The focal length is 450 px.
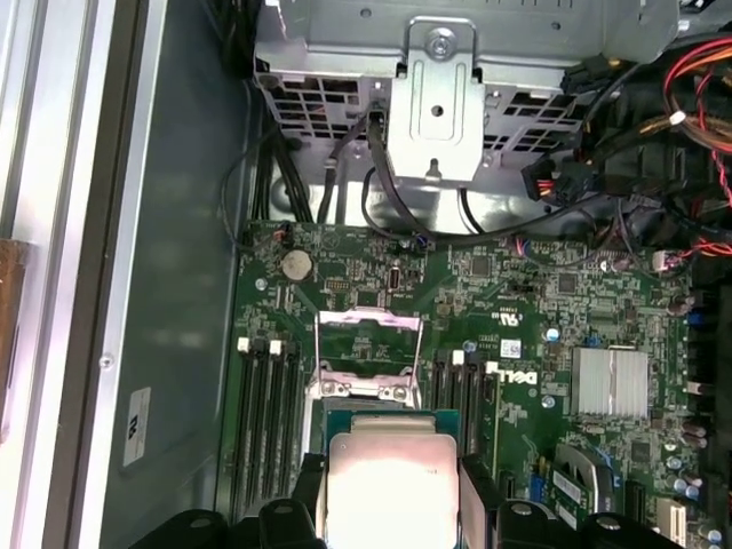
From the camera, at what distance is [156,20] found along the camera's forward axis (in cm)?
16.5

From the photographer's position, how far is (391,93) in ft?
0.757

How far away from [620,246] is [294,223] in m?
0.219

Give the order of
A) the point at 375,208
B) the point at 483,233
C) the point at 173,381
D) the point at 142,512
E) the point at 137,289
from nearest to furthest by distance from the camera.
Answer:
the point at 137,289 < the point at 142,512 < the point at 173,381 < the point at 483,233 < the point at 375,208

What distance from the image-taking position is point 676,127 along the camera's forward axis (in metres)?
0.225

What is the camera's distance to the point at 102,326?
0.503 feet

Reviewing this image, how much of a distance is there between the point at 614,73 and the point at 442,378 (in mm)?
195

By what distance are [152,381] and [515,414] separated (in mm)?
218

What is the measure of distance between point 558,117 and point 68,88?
354mm

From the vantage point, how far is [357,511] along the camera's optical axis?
0.143m

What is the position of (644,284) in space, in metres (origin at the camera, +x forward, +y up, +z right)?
(0.301, -0.003, 0.187)

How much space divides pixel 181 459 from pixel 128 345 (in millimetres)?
108

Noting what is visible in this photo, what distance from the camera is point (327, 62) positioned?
236 millimetres

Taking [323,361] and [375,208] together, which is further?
[375,208]

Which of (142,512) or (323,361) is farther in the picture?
(323,361)

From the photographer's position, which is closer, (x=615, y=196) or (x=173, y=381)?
(x=173, y=381)

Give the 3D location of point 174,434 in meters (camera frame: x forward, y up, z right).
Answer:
(0.227, -0.078, -0.097)

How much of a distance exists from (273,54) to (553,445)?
288 mm

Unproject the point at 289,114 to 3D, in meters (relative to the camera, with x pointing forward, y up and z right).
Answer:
(0.288, 0.105, -0.049)

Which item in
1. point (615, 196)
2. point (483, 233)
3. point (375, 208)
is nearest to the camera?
point (615, 196)

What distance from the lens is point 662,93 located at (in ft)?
0.679

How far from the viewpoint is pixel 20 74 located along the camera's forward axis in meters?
0.342

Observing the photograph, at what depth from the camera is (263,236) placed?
30.8cm
